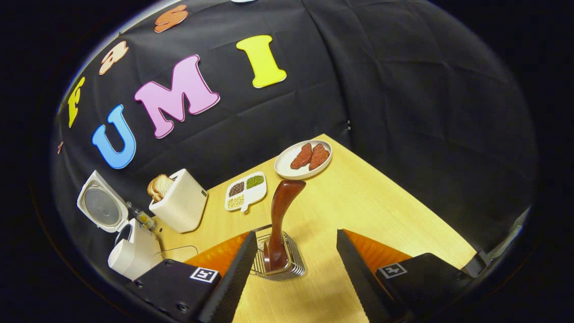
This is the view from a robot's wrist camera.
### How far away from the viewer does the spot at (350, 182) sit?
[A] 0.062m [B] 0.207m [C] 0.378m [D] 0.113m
C

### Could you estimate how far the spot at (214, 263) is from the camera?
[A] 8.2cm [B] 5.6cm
A

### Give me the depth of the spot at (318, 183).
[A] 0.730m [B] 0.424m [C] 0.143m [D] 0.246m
B

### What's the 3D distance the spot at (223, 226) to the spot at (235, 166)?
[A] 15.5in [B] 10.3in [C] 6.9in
A

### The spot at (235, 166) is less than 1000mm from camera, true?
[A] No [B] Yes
B

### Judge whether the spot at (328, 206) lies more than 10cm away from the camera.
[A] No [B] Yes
B

